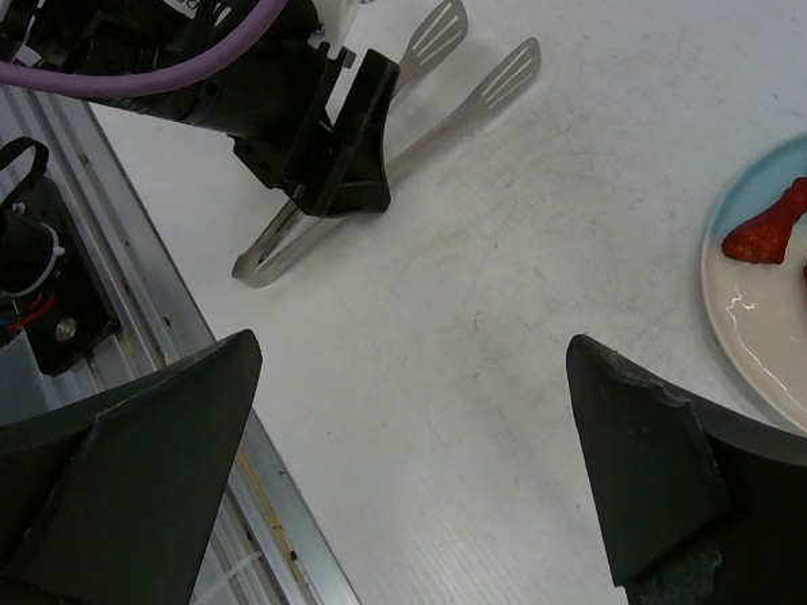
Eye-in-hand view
1. If an object at the centre and the plate @ 760,310 were listed from left to right, would the plate @ 760,310 be listed after or before the centre object?
after
2. If I add a logo on one half, which half keeps it off the food @ 760,240, right or left?
left
